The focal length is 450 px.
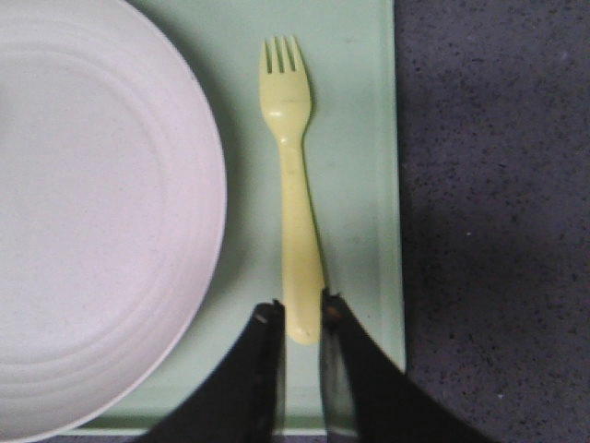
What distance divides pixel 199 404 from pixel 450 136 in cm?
20.4

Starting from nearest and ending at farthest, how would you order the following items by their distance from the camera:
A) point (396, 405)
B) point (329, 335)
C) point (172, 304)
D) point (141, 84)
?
point (396, 405) → point (329, 335) → point (172, 304) → point (141, 84)

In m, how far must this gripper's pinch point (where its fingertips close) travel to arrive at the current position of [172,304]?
0.120

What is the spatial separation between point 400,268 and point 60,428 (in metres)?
0.173

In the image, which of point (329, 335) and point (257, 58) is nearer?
point (329, 335)

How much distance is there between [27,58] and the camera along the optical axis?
24.3 centimetres

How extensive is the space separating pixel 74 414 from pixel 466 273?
0.197 meters

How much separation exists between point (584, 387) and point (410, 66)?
0.181 meters

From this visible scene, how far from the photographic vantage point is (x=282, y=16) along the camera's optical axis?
244mm

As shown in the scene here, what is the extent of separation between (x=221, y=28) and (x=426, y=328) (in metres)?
0.189

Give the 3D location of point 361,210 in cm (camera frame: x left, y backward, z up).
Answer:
(-3.6, -23.3, 0.0)

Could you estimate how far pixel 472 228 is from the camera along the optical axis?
232mm

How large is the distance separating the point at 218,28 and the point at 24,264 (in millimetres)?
160

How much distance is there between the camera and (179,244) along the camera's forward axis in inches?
9.25

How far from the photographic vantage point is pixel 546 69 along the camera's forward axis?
0.237 meters

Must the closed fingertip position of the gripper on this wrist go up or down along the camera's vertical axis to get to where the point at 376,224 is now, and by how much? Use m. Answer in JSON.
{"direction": "up", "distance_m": 0.025}

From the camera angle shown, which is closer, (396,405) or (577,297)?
(396,405)

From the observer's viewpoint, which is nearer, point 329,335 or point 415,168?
point 329,335

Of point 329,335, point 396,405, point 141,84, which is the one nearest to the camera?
point 396,405

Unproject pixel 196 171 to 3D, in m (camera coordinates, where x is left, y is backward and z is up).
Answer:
(0.049, -0.232, 0.020)

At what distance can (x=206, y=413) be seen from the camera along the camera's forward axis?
6.8cm

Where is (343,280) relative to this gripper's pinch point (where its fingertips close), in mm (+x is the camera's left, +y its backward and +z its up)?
(-23, -114, -3)

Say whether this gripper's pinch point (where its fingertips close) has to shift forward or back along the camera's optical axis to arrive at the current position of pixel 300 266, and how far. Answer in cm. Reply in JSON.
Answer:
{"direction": "forward", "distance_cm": 11.0}

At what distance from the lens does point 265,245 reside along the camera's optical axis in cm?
23.5

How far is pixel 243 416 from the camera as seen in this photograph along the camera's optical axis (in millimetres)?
67

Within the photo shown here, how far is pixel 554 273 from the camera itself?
0.227 m

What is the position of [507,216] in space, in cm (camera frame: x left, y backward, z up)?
(-10.9, -23.1, -0.3)
